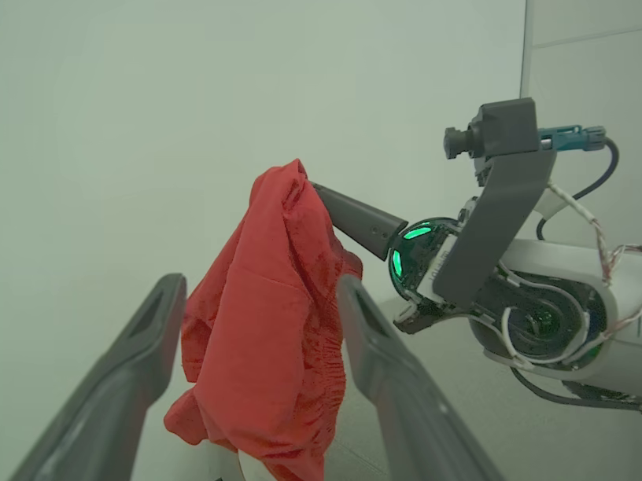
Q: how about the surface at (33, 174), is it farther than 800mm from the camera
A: No.
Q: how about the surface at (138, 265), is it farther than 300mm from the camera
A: Yes.
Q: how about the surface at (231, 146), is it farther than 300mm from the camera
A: Yes.
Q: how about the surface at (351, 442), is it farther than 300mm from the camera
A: Yes.
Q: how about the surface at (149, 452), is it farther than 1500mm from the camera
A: No.
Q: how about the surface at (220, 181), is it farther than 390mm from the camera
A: Yes.
